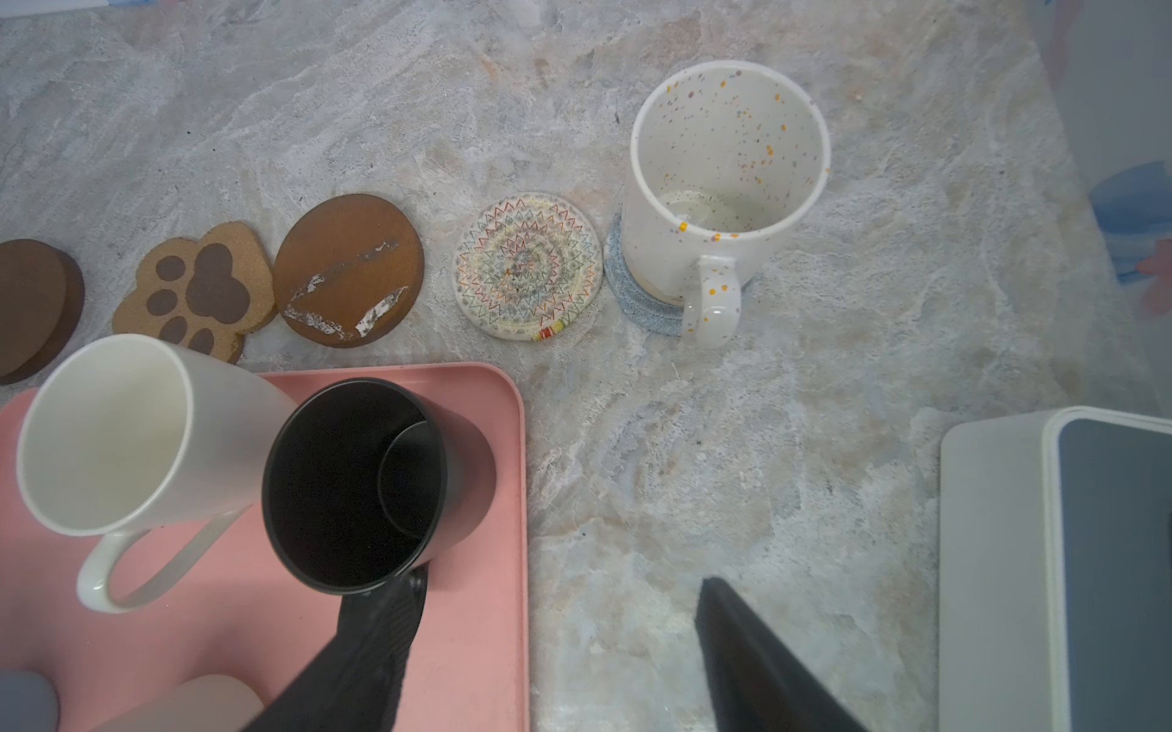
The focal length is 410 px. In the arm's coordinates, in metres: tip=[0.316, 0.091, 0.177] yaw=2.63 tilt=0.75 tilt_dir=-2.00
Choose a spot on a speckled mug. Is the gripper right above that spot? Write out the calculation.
Speckled mug: at (730, 138)
Going straight down, the gripper lands at: (583, 535)
Error right in the picture: about 0.089 m
Error up in the picture: about 0.207 m
Picture right, in the arm's axes = (cos(yaw), sin(yaw)) = (cos(2.63), sin(2.63)) = (-0.872, 0.490)
Picture up, in the arm's axes = (-sin(yaw), cos(yaw)) = (-0.490, -0.872)
Move = error right * picture right + error up * picture up = 0.089 * (-0.872, 0.490) + 0.207 * (-0.490, -0.872) = (-0.179, -0.137) m
Goal = tip + move = (0.316, 0.091) + (-0.179, -0.137) = (0.137, -0.046) m
Distance to move = sqrt((-0.179)^2 + (-0.137)^2) = 0.225 m
Lined up (within 0.02 m)? 0.225 >= 0.02, so no
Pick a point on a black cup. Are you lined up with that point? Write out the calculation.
Black cup: at (380, 471)
Going straight down, the gripper lands at: (583, 535)
Error right in the picture: about -0.129 m
Error up in the picture: about 0.035 m
Picture right, in the arm's axes = (cos(yaw), sin(yaw)) = (cos(2.63), sin(2.63)) = (-0.872, 0.490)
Picture up, in the arm's axes = (-sin(yaw), cos(yaw)) = (-0.490, -0.872)
Move = error right * picture right + error up * picture up = -0.129 * (-0.872, 0.490) + 0.035 * (-0.490, -0.872) = (0.095, -0.094) m
Goal = tip + move = (0.316, 0.091) + (0.095, -0.094) = (0.411, -0.003) m
Distance to move = sqrt(0.095^2 + (-0.094)^2) = 0.134 m
Lined up (within 0.02 m)? 0.134 >= 0.02, so no
